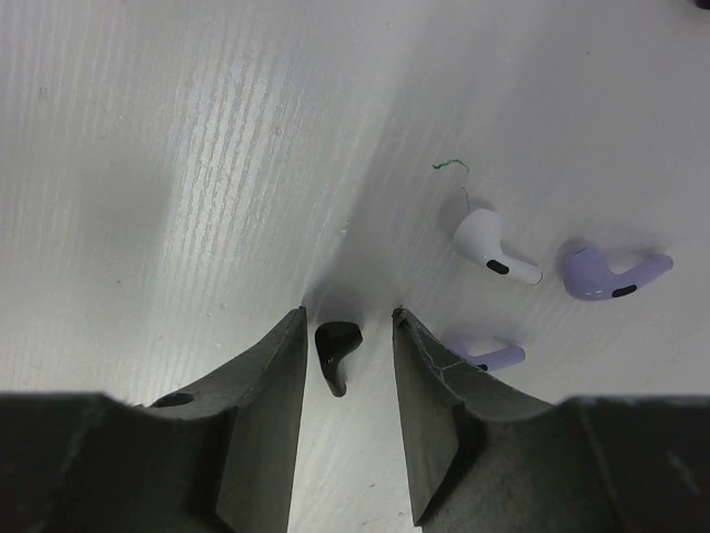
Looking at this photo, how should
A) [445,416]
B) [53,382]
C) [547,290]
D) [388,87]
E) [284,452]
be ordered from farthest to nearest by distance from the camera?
[53,382] > [547,290] > [388,87] > [284,452] > [445,416]

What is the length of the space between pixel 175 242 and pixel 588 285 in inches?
5.23

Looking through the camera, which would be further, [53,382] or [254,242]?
[53,382]

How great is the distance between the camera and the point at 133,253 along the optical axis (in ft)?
0.486

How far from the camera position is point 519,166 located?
128 mm

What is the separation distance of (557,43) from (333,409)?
5.59 inches

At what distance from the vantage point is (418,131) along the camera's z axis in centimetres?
12.7

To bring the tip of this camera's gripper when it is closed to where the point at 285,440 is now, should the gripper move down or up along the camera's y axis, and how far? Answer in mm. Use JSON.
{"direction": "down", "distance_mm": 24}

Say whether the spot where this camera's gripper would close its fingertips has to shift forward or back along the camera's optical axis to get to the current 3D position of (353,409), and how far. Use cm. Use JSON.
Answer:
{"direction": "forward", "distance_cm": 1.9}

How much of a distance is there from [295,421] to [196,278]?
0.063 m

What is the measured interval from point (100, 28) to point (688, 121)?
0.168 m

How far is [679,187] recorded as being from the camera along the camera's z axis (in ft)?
0.418

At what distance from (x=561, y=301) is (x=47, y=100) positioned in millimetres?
175

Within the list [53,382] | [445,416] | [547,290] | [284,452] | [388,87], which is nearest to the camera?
[445,416]

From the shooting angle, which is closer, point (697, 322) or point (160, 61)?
point (160, 61)

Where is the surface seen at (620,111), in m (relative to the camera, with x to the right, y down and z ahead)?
(0.075, -0.044, 0.121)

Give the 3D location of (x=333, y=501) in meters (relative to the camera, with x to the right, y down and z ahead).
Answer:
(-0.010, 0.103, 0.190)

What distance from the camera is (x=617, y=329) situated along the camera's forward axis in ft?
0.483

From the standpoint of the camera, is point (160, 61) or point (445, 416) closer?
point (445, 416)

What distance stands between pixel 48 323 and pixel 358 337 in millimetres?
118

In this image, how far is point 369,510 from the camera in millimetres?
190

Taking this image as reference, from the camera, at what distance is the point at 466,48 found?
11.7cm

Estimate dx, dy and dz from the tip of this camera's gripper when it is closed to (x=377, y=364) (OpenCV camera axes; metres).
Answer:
(0.010, 0.019, 0.010)

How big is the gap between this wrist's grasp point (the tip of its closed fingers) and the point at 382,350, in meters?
0.019

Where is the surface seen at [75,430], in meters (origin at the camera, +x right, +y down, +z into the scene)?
(-0.021, 0.012, 0.032)

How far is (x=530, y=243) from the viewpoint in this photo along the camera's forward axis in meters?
0.138

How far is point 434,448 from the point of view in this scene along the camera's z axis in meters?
0.077
